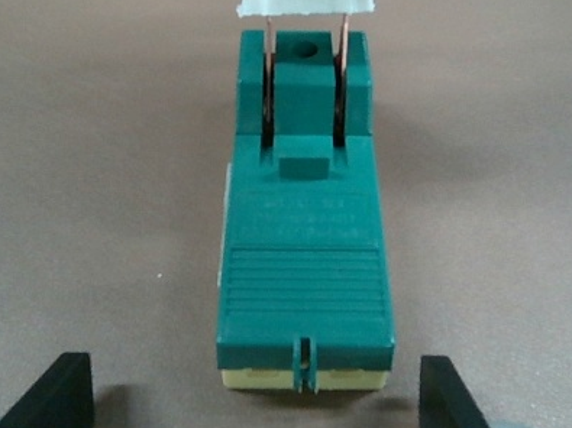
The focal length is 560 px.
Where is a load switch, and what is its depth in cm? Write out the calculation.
Location: (300, 243)
Edge pixels: (225, 210), (380, 210)
Size in the image = 380 - 225 = 155 px
True size ≈ 4.2 cm
Distance = focal length * true size / size in the image = 560 * 4.2 / 155 = 15.2 cm
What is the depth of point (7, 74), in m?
0.240
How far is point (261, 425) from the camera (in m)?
0.146
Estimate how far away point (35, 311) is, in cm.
16.7
